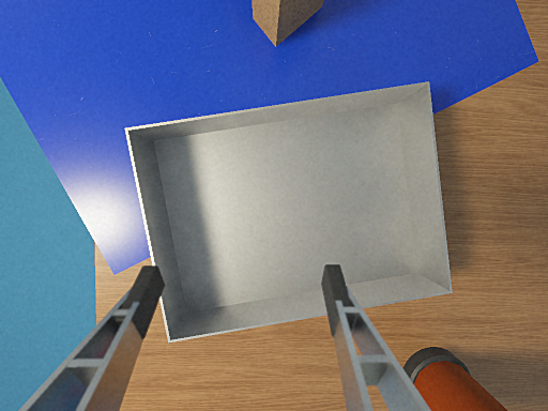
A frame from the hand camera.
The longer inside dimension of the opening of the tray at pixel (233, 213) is 31.9 cm.
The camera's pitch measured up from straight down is 5°.
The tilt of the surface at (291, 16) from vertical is 0°.
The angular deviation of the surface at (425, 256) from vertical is 0°.
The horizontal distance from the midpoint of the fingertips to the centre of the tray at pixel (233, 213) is 4.4 cm.
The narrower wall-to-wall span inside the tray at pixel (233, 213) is 23.1 cm.
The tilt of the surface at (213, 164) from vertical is 90°.
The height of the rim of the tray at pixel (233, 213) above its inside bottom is 6.4 cm.
